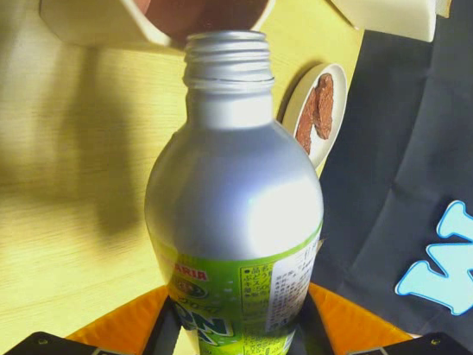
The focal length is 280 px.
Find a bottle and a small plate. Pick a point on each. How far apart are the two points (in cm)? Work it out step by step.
Bottle: pixel (235, 187), depth: about 7.6 cm
Small plate: pixel (319, 143), depth: about 55.8 cm
Gap in the image plane: about 18.1 cm
Depth gap = 55.8 - 7.6 = 48.2 cm
Total distance = sqrt(gap in the image plane^2 + depth gap^2) = sqrt(18.1^2 + 48.2^2) = 51.5 cm
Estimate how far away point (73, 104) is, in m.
0.176
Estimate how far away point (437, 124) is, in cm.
53.4
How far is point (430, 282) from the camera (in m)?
0.571
